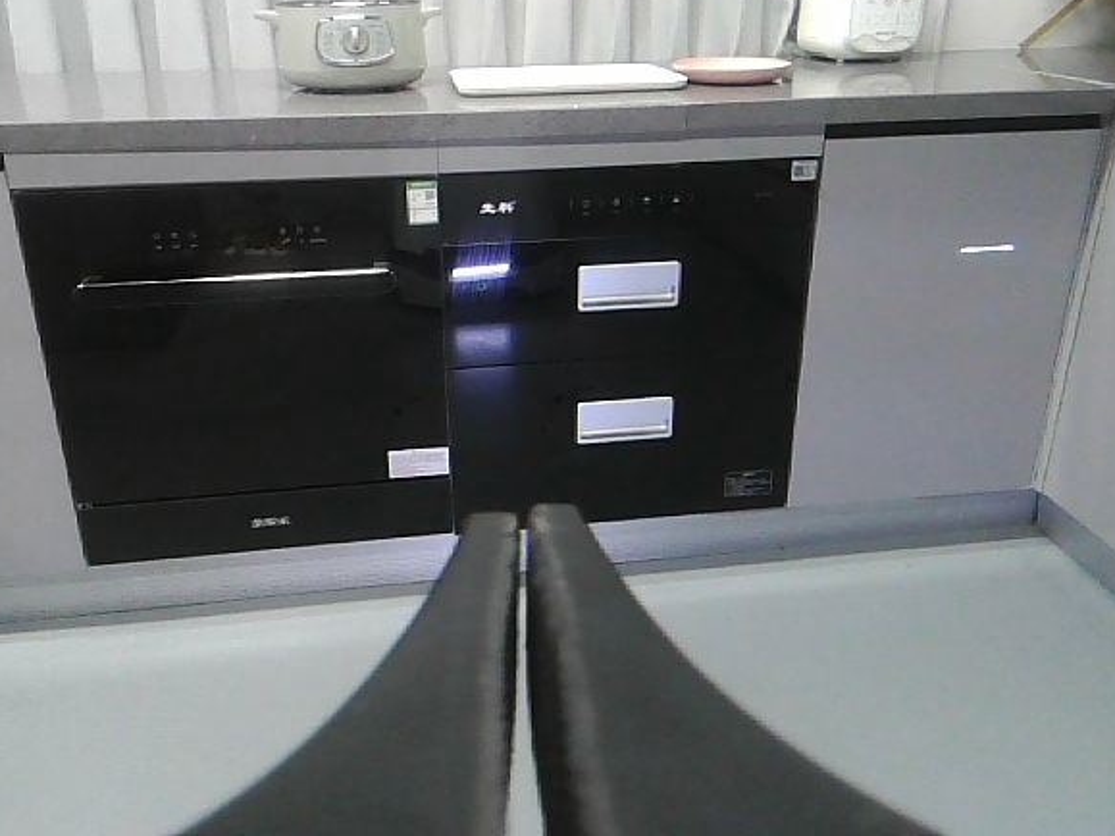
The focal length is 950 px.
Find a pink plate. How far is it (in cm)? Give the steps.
Pixel: (734, 70)
Opposite edges: (674, 71), (788, 71)
Size in pixels = 788 - 674 = 114 px
Physical size ≈ 18.5 cm
Distance = focal length · physical size / size in pixels = 950 · 18.5 / 114 = 154.2 cm
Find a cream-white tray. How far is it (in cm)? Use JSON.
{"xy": [569, 78], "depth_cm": 164.9}
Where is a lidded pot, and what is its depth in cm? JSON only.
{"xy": [351, 41], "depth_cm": 147.6}
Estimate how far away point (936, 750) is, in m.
1.340
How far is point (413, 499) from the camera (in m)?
1.593
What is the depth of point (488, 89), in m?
1.494
